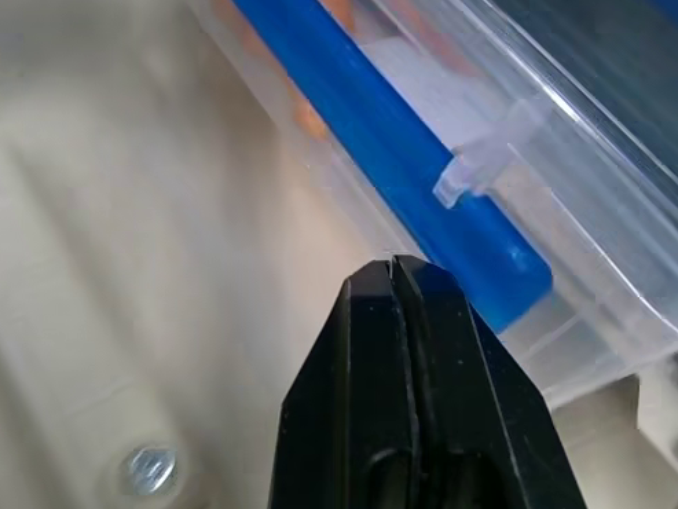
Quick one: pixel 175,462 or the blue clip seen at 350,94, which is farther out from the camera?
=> pixel 175,462
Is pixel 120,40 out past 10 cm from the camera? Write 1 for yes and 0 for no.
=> 1
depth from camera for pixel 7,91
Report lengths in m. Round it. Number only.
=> 0.19
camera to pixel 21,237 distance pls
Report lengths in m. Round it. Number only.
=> 0.16
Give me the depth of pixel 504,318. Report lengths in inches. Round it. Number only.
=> 4
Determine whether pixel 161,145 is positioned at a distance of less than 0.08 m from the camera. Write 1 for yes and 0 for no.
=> 0
